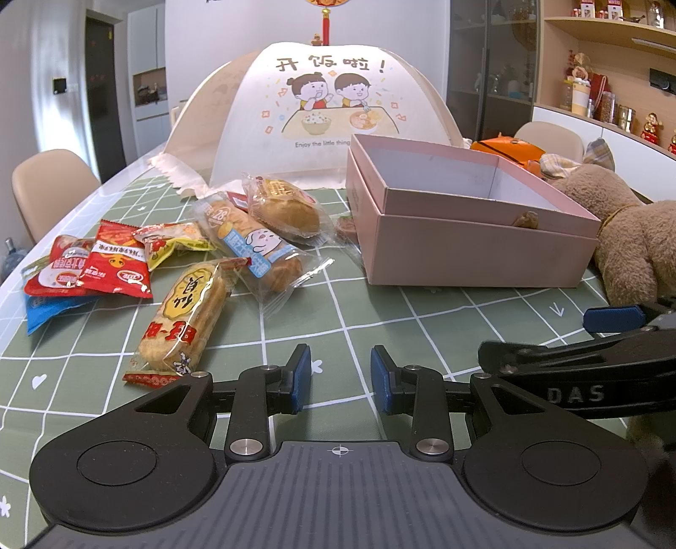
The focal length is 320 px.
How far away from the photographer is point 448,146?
0.356 meters

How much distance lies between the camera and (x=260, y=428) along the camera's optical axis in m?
0.067

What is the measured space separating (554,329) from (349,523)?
0.714 ft

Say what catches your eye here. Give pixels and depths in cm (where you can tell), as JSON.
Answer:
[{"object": "rice cracker pack", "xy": [185, 320], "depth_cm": 15.9}, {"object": "blue packet", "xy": [42, 310]}, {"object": "pink open box", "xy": [477, 247], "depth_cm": 20.5}, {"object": "mesh food cover", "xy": [312, 113]}]

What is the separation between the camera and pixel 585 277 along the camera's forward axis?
0.811ft

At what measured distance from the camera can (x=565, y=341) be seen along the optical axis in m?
0.181

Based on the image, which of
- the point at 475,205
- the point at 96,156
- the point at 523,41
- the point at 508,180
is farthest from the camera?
the point at 96,156

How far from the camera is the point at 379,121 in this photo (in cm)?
42.8

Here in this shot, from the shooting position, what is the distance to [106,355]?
0.164m

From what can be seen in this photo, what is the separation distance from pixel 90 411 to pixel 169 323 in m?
0.076

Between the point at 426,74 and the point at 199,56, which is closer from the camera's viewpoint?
the point at 199,56

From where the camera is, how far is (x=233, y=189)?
39.2cm

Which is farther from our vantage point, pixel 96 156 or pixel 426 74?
pixel 96 156

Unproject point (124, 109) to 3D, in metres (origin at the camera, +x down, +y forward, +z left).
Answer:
(-2.085, 2.789, 2.626)

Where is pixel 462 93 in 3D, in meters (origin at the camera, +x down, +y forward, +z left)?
(-1.188, 1.653, -0.787)

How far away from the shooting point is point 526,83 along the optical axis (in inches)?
44.80

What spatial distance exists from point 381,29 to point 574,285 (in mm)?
2034

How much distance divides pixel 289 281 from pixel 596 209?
310mm
